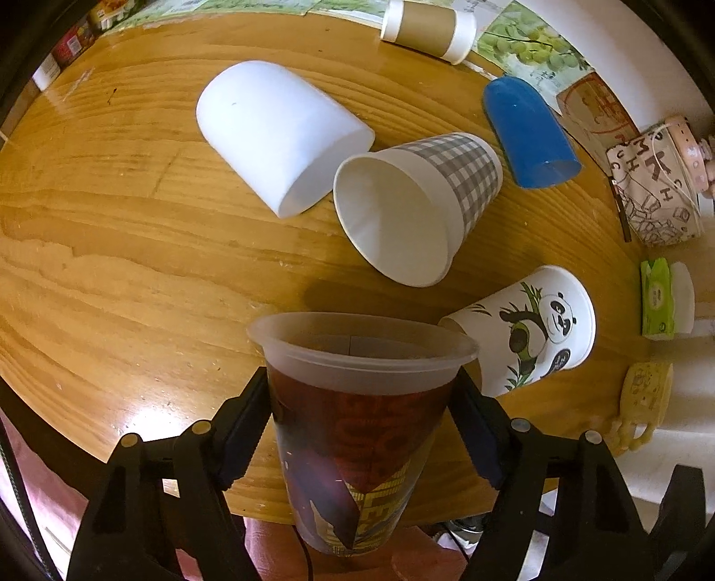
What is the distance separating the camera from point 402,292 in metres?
0.162

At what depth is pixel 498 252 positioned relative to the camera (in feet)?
0.605

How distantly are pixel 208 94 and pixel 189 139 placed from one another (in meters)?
0.051

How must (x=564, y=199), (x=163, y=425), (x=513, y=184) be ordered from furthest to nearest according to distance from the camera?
1. (x=564, y=199)
2. (x=513, y=184)
3. (x=163, y=425)

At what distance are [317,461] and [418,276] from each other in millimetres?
93

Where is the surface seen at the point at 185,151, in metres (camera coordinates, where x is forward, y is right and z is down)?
(0.134, -0.113, -0.096)

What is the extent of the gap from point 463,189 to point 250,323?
0.123m

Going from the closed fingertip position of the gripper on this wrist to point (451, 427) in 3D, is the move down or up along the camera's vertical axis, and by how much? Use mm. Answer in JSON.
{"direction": "down", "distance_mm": 52}

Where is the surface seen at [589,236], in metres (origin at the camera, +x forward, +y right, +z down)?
(0.230, 0.270, -0.073)

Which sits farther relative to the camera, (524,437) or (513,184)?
(513,184)

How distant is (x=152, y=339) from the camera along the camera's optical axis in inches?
4.85

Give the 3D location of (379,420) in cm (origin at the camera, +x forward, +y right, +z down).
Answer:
(7.0, 0.6, 3.3)

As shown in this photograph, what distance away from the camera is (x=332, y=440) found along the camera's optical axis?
0.233 ft

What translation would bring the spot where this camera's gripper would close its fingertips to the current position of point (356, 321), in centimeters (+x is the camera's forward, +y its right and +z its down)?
(1.7, -0.1, -2.3)

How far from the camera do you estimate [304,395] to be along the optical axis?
72 millimetres

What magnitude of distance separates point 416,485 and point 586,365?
21.9 cm

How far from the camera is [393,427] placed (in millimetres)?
71

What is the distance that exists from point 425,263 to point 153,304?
0.488 feet

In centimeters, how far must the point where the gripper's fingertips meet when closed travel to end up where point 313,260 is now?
6.4

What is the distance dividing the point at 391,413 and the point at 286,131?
11.3 cm

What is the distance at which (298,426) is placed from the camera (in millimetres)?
76

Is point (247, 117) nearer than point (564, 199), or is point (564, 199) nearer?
point (247, 117)

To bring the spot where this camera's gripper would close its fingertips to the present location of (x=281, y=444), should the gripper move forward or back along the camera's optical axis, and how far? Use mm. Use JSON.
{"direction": "back", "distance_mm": 45}

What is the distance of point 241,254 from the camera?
0.141 metres

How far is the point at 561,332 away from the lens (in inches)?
4.54

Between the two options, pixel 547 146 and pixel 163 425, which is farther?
pixel 547 146

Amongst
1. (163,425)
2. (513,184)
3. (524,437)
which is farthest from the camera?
(513,184)
